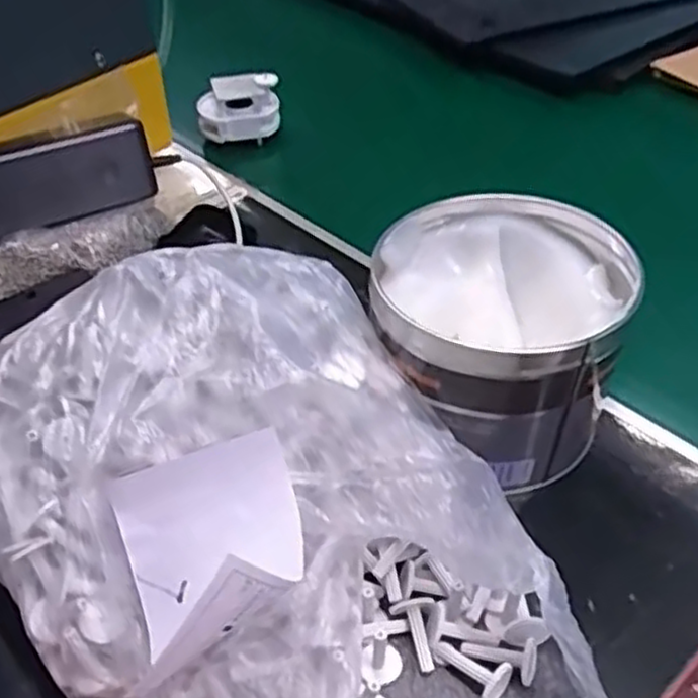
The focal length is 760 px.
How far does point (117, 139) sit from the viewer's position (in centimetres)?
50.6

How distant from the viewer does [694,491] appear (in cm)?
41.0

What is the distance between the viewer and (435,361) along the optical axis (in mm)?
369

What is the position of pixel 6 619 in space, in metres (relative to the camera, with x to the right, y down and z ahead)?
(-0.170, 0.133, 0.349)

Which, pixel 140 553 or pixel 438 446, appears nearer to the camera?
pixel 140 553

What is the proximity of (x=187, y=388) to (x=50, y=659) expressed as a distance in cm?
12.9

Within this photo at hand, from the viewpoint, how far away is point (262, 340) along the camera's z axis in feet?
1.053

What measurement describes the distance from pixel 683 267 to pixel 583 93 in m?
0.186

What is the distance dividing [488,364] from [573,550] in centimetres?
11.1

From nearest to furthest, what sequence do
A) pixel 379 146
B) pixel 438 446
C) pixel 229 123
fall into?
pixel 438 446 < pixel 229 123 < pixel 379 146

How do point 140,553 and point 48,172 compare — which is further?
point 48,172

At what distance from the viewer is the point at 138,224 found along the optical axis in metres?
0.522

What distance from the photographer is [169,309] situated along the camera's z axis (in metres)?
0.341

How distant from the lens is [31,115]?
543mm

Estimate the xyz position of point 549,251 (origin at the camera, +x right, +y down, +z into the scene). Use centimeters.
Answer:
(10.5, -4.9, 43.2)

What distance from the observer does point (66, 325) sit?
1.136ft

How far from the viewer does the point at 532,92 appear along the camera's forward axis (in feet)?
2.560

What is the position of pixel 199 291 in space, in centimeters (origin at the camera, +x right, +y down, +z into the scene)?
(-6.8, -2.4, 34.6)

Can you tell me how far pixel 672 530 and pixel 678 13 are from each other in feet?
2.083

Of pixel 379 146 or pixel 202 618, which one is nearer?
pixel 202 618

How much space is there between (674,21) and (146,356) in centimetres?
72.3

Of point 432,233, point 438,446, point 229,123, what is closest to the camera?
point 438,446

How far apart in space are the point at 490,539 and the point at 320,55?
0.543 m
